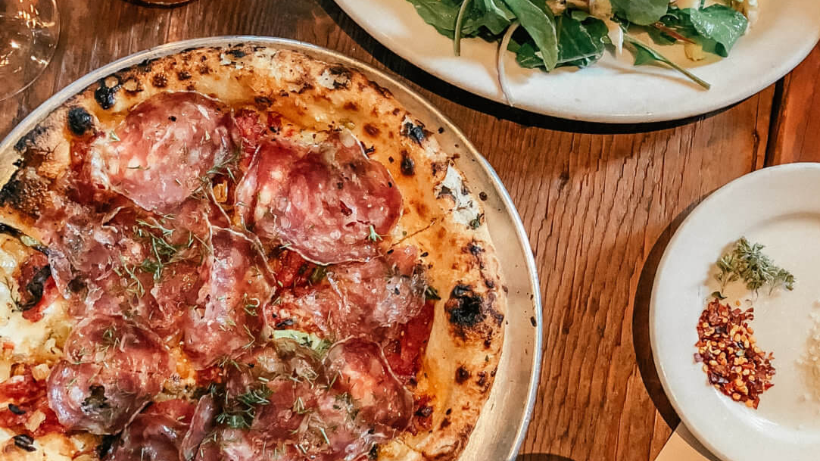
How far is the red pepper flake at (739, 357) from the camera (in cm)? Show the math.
Edges: (751, 307), (752, 408)
Real span ≈ 5.4 cm
Span in pixels = √((752 − 751)² + (408 − 307)²) = 101 px
Focal length ≈ 1300 px
Distance from the camera = focal length × real span ÷ span in pixels = 1300 × 5.4 ÷ 101 = 69.5 cm
